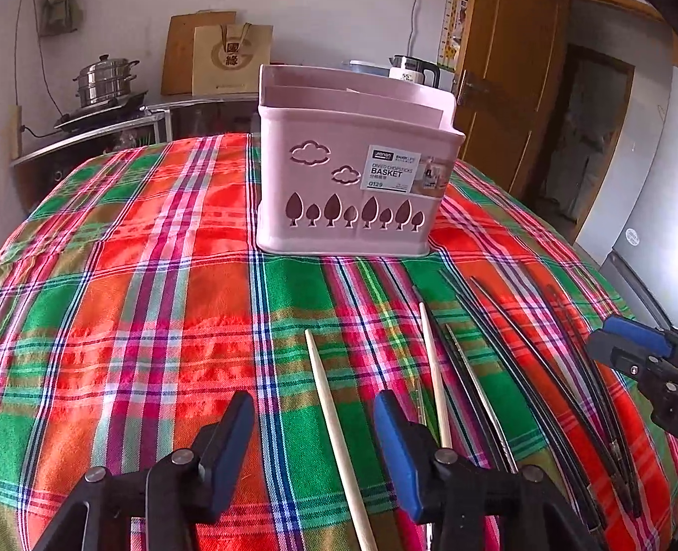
Estimate the camera's range to the wooden chopstick located at (x=344, y=462). Answer: 11.5 cm.
Please report the distance between the lens and the spot at (x=459, y=91). Answer: 109.8 cm.
closer one? the spot at (x=523, y=231) / the spot at (x=514, y=442) Answer: The spot at (x=514, y=442).
For the log: distance between the spot at (x=514, y=442) and the wooden chopstick located at (x=344, y=462)? Answer: 10.1 cm.
Can you tell how far the spot at (x=244, y=305) is from the camera? Answer: 18.0 cm.
Now determine: the spot at (x=73, y=264) or the spot at (x=356, y=75), which is farther from the camera? Answer: The spot at (x=356, y=75).
